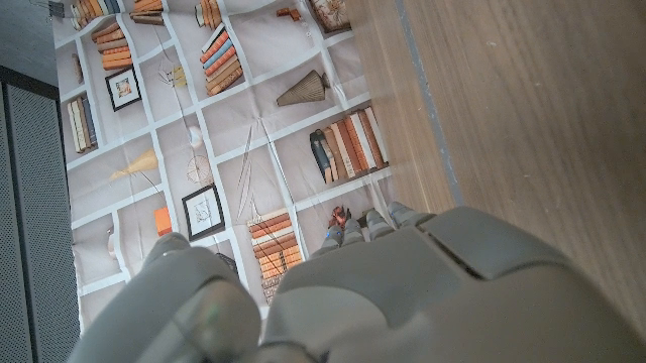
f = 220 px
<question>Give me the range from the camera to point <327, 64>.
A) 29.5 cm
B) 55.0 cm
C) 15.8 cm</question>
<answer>B) 55.0 cm</answer>
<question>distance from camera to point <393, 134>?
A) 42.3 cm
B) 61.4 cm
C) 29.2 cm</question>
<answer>A) 42.3 cm</answer>
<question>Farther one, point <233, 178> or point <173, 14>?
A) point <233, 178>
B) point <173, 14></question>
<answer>B) point <173, 14></answer>
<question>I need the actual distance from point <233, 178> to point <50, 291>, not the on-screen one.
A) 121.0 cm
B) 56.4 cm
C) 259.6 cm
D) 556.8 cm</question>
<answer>B) 56.4 cm</answer>
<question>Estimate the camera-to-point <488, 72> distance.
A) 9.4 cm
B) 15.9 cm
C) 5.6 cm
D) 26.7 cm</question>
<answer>B) 15.9 cm</answer>
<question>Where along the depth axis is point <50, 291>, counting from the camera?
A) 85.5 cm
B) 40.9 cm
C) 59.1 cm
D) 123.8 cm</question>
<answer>C) 59.1 cm</answer>
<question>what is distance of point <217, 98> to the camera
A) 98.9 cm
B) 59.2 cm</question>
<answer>B) 59.2 cm</answer>
